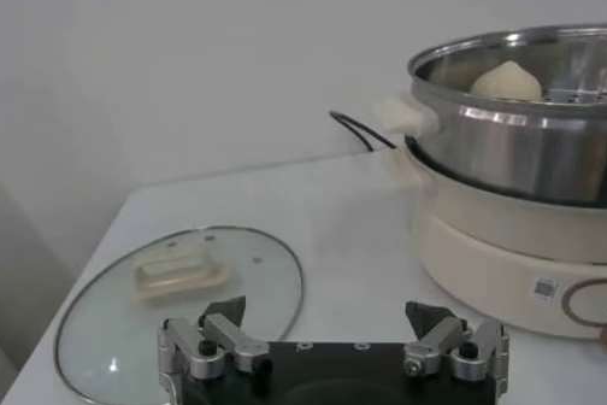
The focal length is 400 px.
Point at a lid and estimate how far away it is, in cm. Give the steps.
Location: (205, 265)
Edge pixels: (62, 381), (287, 246)
Apparent size = √((287 − 62)² + (381 − 246)²) = 262 px
Physical size ≈ 27.9 cm
Distance from the camera = focal length × physical size / apparent size = 400 × 27.9 / 262 = 42.6 cm
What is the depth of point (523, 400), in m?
0.319
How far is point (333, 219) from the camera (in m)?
0.570
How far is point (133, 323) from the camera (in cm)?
43.1
